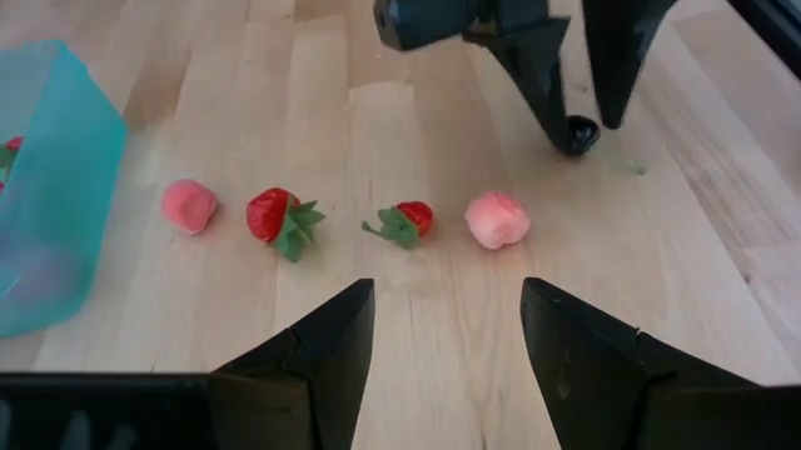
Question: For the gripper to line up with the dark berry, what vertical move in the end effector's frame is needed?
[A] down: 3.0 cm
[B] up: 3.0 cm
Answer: [B] up: 3.0 cm

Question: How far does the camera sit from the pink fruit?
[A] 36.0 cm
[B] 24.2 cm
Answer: [B] 24.2 cm

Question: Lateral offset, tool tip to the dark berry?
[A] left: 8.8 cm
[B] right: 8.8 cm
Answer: [B] right: 8.8 cm

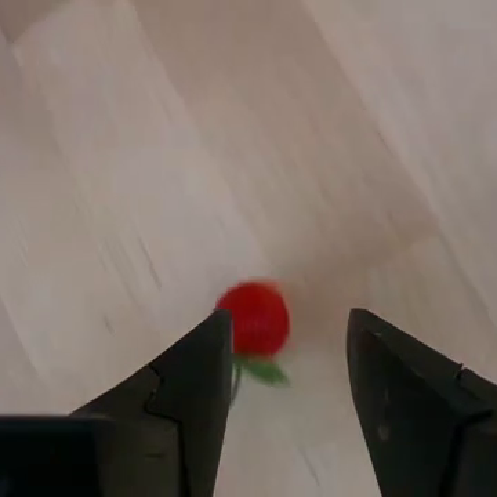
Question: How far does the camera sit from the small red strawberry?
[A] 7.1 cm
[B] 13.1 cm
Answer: [B] 13.1 cm

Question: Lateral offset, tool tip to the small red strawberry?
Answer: Left: 0.9 cm

